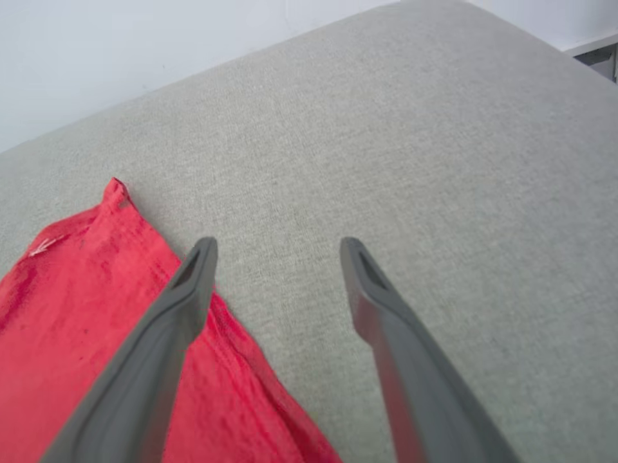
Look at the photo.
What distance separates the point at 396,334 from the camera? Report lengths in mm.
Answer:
73 mm
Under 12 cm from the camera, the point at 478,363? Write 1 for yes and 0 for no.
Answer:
0
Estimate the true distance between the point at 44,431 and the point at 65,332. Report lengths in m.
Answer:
0.056 m
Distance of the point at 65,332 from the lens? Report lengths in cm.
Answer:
18.3 cm
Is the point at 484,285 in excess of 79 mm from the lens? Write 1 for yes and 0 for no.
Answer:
1
